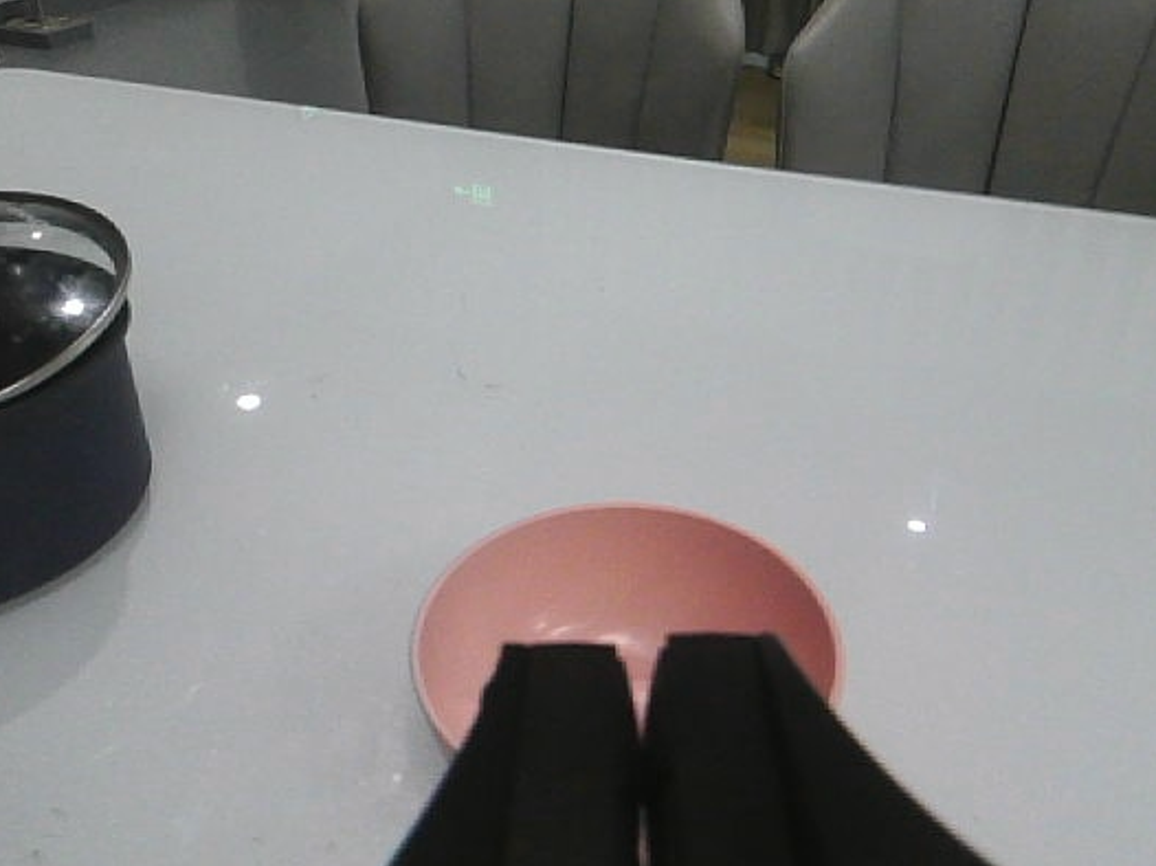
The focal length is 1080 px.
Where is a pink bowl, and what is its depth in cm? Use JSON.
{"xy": [625, 576], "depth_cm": 40.2}
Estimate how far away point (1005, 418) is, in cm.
57.4
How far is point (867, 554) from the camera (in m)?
0.474
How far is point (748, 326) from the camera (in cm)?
65.3
